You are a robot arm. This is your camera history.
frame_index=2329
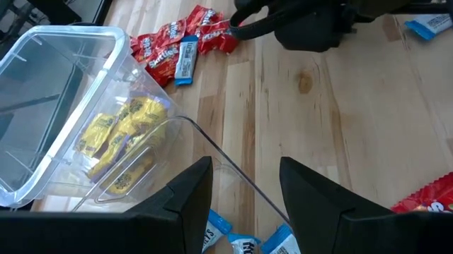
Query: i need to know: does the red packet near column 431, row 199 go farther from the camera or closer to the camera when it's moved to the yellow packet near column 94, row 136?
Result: Farther
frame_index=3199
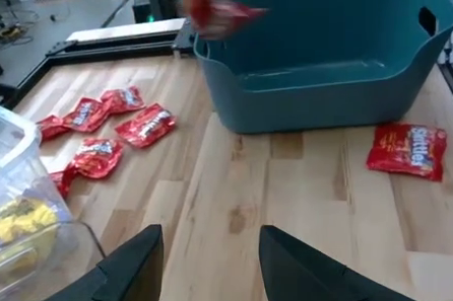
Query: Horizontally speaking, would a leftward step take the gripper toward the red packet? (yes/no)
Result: No
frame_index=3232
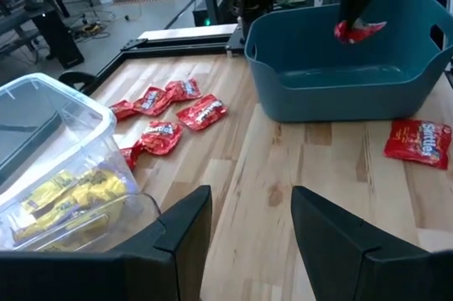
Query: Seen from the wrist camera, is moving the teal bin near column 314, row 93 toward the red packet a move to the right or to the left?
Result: Left
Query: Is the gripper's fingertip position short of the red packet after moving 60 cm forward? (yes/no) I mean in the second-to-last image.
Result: No
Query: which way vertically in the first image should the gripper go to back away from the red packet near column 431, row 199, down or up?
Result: Up
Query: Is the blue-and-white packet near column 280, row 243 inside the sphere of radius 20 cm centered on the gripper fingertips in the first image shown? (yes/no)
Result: Yes
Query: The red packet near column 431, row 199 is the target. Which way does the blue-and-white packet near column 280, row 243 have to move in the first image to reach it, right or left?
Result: Right
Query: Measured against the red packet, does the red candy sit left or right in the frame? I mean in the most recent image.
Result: Right
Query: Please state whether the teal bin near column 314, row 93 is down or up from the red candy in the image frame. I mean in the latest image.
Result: Up
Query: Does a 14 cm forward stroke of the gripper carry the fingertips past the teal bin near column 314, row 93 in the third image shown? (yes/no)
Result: No
